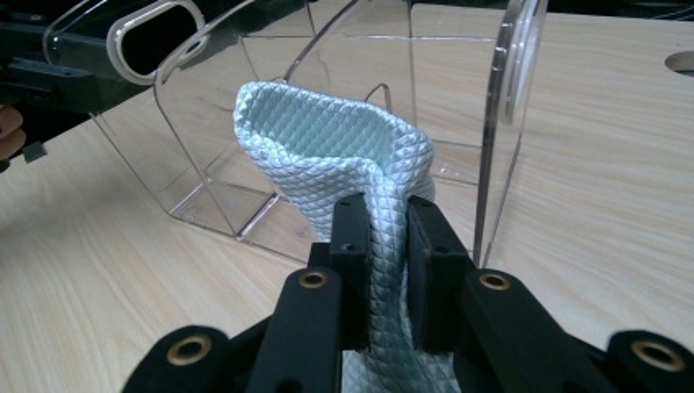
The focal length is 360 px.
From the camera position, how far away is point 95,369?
0.205 m

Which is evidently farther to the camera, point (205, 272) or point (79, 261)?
point (79, 261)

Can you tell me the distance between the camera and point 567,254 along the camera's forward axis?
0.198m

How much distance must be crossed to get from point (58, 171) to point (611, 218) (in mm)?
500

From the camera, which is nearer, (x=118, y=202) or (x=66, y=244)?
(x=66, y=244)

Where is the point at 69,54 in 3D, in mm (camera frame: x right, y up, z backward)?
(-178, 91, -227)

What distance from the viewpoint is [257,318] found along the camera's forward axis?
0.208 metres

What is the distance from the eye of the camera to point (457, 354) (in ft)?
0.240

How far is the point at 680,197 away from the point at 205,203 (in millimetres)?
325

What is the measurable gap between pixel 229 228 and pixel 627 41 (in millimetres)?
408

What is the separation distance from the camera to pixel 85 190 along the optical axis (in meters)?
0.343

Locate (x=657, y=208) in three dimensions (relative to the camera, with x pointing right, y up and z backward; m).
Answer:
(0.182, -0.007, -0.207)

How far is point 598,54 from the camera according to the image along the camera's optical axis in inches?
13.25

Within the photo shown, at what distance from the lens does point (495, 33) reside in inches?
16.22

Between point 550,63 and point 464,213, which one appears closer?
point 464,213

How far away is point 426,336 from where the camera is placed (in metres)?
0.075
